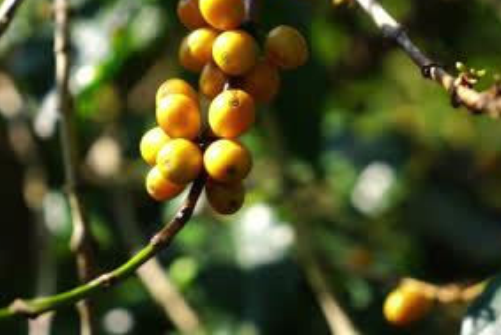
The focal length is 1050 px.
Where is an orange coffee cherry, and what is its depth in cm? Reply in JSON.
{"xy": [406, 305], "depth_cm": 28.8}
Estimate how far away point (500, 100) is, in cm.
19.3
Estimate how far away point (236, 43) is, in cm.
23.1
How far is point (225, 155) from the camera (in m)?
0.223
